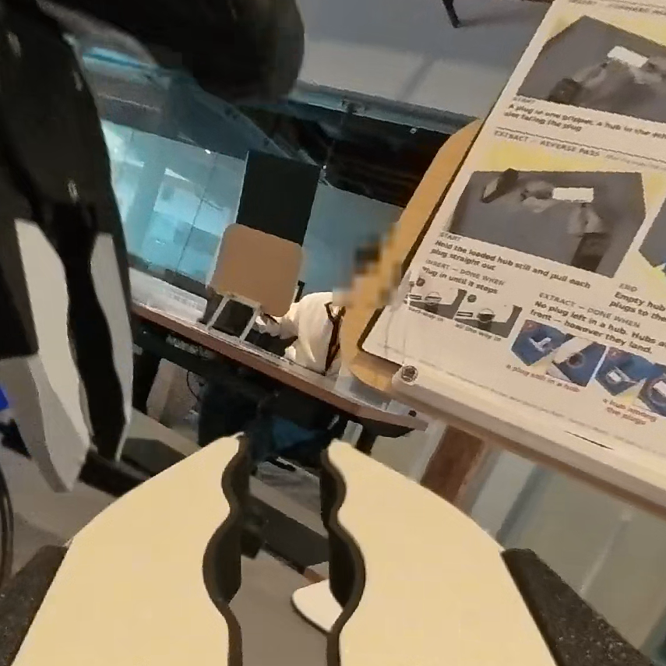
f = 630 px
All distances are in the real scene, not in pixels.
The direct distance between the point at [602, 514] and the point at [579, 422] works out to 3.5 meters.
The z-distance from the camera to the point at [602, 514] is 3.5 meters.
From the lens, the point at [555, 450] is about 0.4 meters away.
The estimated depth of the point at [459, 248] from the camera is 0.5 meters.
